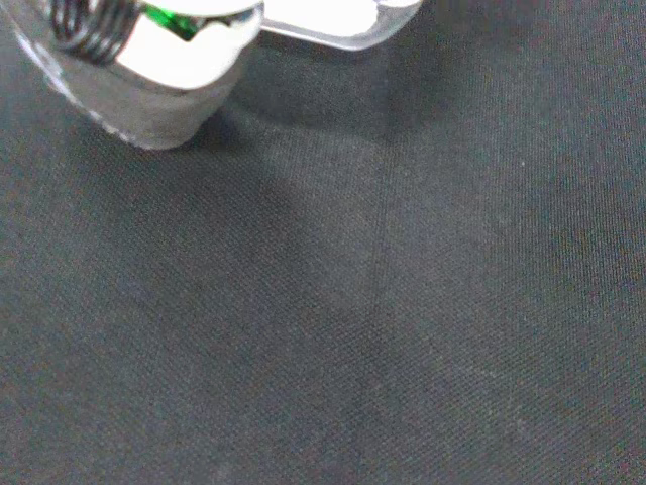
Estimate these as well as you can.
Tell me the distance from the viewpoint to the surface at x=621, y=176.
About 14.0 cm from the camera.

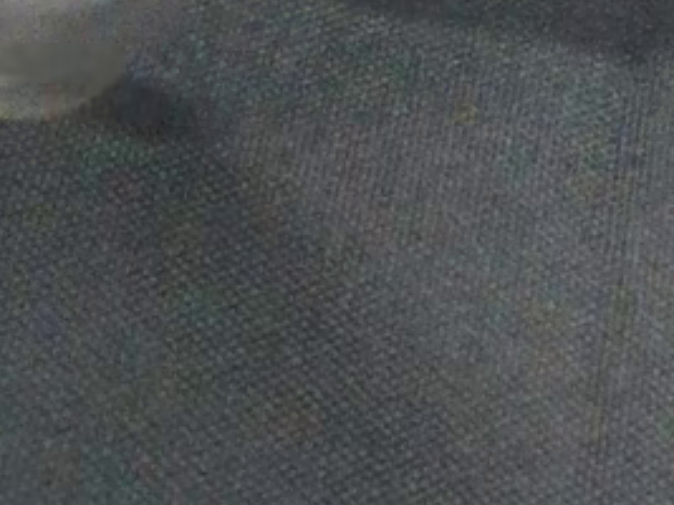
Tell me the distance from the viewpoint to the surface at x=379, y=344.
About 12.7 cm from the camera.

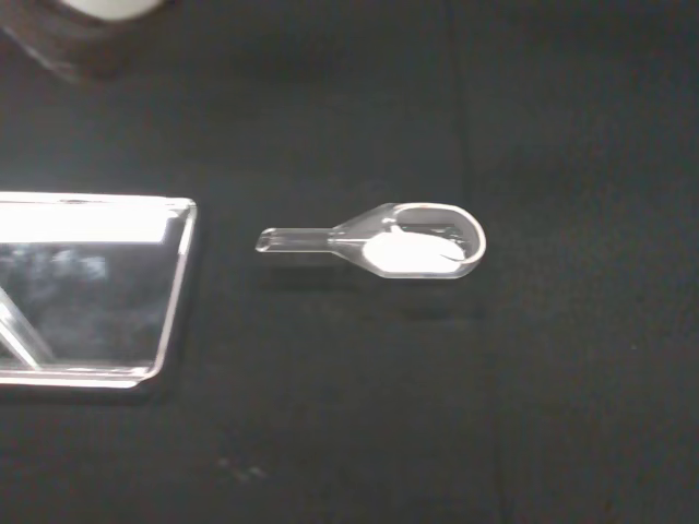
Tell me the distance from the viewpoint to the surface at x=391, y=50.
About 41.5 cm from the camera.

